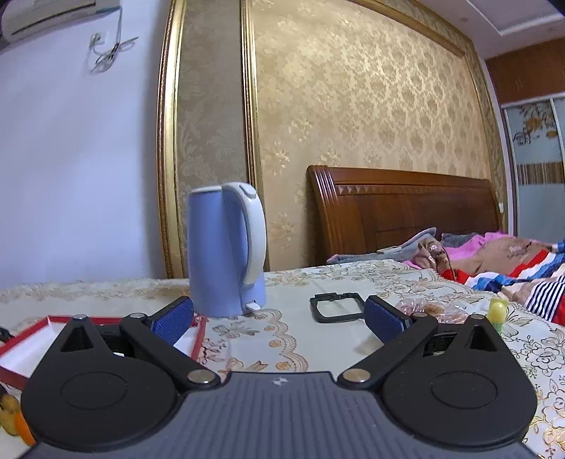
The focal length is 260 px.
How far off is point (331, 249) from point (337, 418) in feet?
3.444

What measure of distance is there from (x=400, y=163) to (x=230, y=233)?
127.0 centimetres

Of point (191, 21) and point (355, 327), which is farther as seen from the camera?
point (191, 21)

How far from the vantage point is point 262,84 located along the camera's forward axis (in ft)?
3.513

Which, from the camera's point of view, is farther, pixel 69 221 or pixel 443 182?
pixel 443 182

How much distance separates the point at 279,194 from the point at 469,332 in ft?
3.577

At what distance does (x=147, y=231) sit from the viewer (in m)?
0.995

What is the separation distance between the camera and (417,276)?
22.07 inches

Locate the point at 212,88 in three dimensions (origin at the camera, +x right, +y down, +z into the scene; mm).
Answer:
(-282, -615, 954)

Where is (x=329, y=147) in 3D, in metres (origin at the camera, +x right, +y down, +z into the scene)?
(0.237, -0.422, 1.205)

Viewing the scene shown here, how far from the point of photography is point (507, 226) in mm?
1841

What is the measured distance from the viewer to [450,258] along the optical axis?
1013 mm

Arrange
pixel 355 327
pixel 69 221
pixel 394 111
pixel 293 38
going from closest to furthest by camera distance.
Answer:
pixel 355 327
pixel 69 221
pixel 293 38
pixel 394 111

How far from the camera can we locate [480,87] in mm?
1665

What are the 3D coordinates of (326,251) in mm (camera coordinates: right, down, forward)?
(194, 64, 1097)

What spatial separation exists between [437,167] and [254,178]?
126.0 cm

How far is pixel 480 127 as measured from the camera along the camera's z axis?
172.3 centimetres

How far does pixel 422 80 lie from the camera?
143.3 cm

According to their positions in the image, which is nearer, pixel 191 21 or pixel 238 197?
pixel 238 197

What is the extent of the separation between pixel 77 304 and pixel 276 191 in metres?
0.872

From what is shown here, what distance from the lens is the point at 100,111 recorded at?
874 mm

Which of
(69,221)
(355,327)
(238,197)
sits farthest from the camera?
(69,221)

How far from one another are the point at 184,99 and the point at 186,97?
0.034 feet
